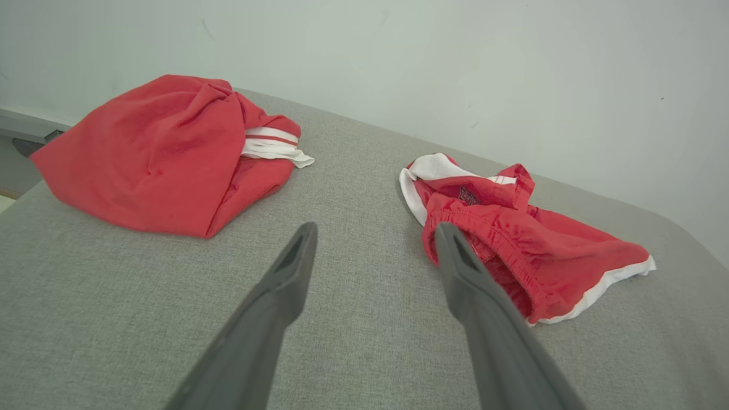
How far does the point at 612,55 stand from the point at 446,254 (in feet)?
2.415

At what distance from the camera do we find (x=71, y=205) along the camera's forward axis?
0.236 meters

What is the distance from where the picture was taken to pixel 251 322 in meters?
0.067

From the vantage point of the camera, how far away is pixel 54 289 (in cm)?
19.0

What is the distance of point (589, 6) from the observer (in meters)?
0.513

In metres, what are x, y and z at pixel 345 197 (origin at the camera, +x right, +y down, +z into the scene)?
(-0.019, -0.007, 0.306)

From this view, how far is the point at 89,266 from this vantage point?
20.5 cm

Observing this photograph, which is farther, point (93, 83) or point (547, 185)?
point (93, 83)

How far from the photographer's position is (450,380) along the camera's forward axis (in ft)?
0.699

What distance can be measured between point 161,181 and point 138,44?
20.62 inches

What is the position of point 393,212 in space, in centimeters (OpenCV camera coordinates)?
(3.0, 0.8, 30.9)

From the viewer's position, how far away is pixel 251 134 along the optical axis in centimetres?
29.4

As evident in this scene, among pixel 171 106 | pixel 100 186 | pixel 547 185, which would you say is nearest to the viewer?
pixel 100 186

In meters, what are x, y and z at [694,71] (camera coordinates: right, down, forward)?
(0.696, -0.282, 0.573)

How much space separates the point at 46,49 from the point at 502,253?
2.901 ft

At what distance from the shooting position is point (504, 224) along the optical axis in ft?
0.740

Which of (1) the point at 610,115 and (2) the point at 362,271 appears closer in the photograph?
(2) the point at 362,271

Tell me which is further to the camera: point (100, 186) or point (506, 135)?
point (506, 135)

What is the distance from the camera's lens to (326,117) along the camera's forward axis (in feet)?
1.490

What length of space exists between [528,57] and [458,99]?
0.151 metres

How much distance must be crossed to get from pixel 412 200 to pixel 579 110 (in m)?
0.566

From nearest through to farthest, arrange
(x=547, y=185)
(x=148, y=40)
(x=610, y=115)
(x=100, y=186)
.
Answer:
(x=100, y=186), (x=547, y=185), (x=148, y=40), (x=610, y=115)

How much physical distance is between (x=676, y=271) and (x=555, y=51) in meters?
0.433
